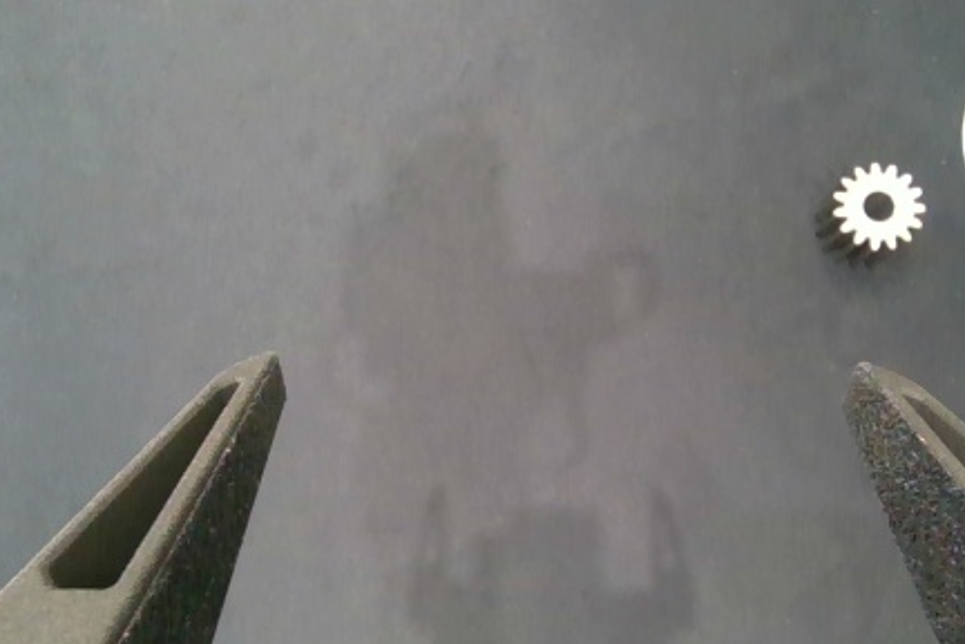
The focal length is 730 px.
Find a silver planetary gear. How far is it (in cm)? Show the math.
Position in the image: (874, 220)
Endpoints: (849, 258), (898, 172)
Apparent size = √((898 − 849)² + (258 − 172)²) = 99 px
Physical size ≈ 4.4 cm
Distance = focal length × physical size ÷ apparent size = 730 × 4.4 ÷ 99 = 32.4 cm
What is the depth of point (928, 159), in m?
0.363
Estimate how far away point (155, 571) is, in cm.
7.8
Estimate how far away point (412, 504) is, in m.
0.356
